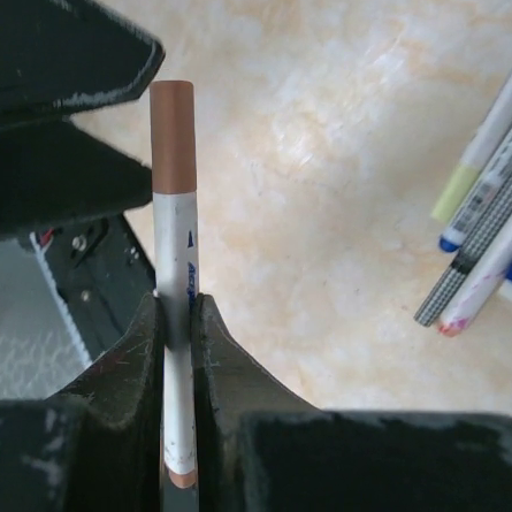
Need to know how long the brown cap at (x=170, y=92) is before moving on. [metres] A rough figure will do. Number only.

0.03

What's the camera depth reading for the brown cap at (x=170, y=92) in metres? A rough figure will do. Number only.

0.12

Find the true width of the brown cap at (x=170, y=92). [metres] A rough figure will do. Number only.

0.01

